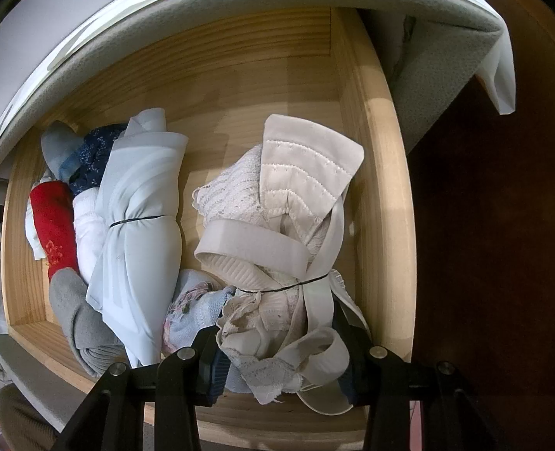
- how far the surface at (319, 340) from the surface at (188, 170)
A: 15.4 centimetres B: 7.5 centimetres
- A
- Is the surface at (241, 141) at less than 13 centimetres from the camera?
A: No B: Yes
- A
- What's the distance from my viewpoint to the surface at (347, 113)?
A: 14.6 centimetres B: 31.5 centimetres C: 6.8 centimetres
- A
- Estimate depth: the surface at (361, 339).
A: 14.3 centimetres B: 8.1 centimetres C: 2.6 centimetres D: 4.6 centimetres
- B
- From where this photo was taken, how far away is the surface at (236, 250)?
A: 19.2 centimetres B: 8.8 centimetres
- B
